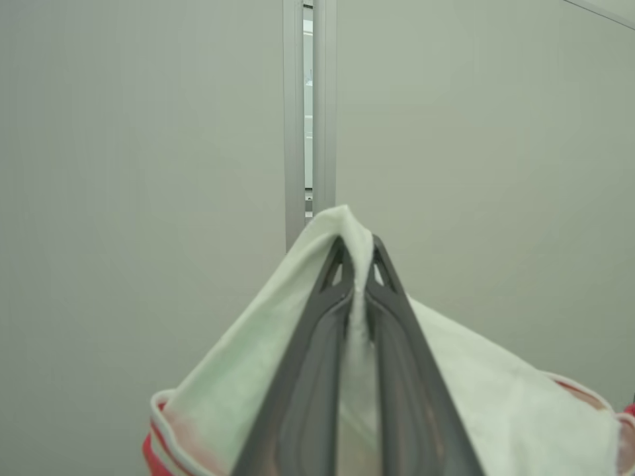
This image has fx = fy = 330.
Give the pixel coordinates of a pale partition wall. If something is missing from the image, reply "n/a".
<486, 166>
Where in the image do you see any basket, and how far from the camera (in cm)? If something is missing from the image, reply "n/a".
n/a
